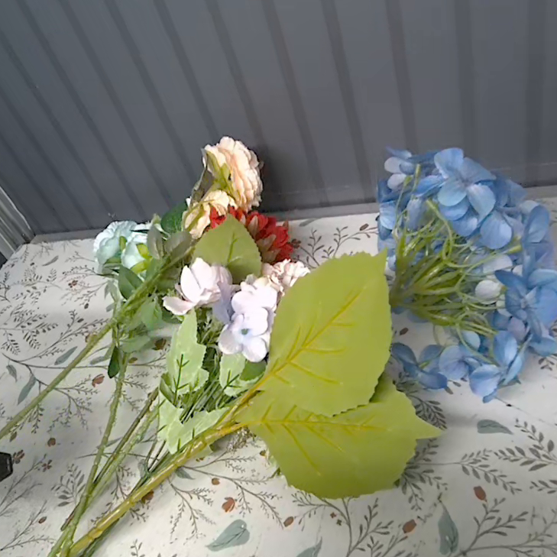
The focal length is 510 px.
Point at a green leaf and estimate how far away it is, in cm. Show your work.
Location: (331, 322)
Edges: (319, 412), (345, 256)
Size in pixels = sqrt((345 - 319)^2 + (412 - 256)^2) = 158 px
Actual size: about 10.0 cm
Distance from the camera = focal length * actual size / size in pixels = 510 * 10.0 / 158 = 32.3 cm
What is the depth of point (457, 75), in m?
0.47
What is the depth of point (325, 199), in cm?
62.6
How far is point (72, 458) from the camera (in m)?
0.49
